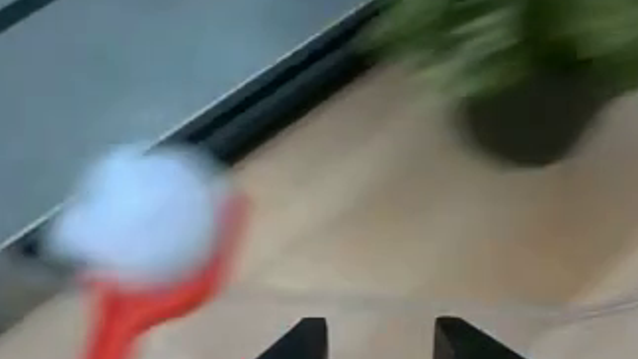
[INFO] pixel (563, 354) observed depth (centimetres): 24.8
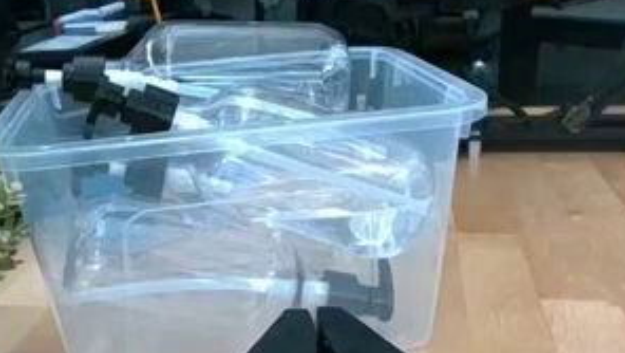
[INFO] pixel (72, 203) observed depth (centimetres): 33.5
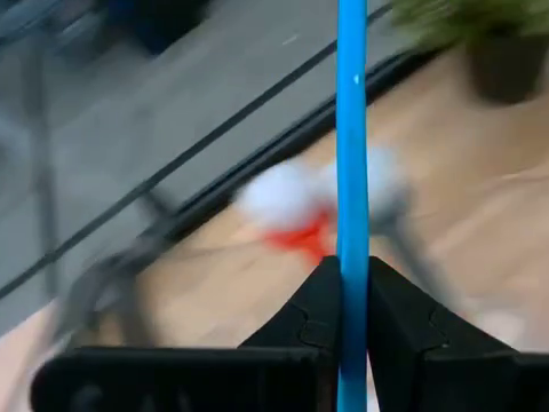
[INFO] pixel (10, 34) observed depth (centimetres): 266.0
